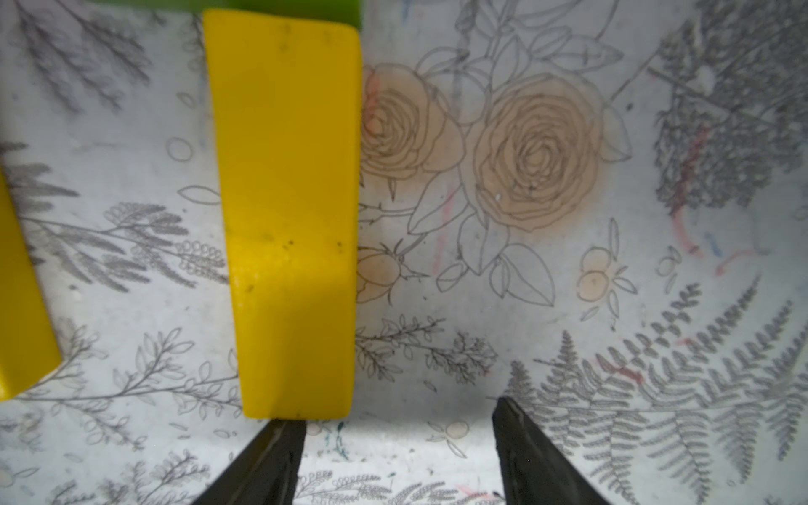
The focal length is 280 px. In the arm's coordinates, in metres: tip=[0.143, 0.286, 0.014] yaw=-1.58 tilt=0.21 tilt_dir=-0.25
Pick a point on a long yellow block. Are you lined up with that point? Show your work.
Long yellow block: at (284, 67)
Spot straight below the gripper: (401, 403)
Offset right in the image ~ -0.024 m
Offset up in the image ~ 0.092 m
Image right, in the arm's axes = (cos(yaw), sin(yaw)) = (cos(-1.58), sin(-1.58)) = (-0.009, -1.000)
Image up, in the arm's axes = (-sin(yaw), cos(yaw)) = (1.000, -0.009)
Move = offset right * image right + offset up * image up = -0.024 * (-0.009, -1.000) + 0.092 * (1.000, -0.009) = (0.092, 0.023) m
Goal = tip + move = (0.143, 0.286) + (0.092, 0.023) = (0.235, 0.309) m
Distance to move = sqrt(0.092**2 + 0.023**2) = 0.095 m
Lined up (within 0.02 m)? 0.095 >= 0.02, so no
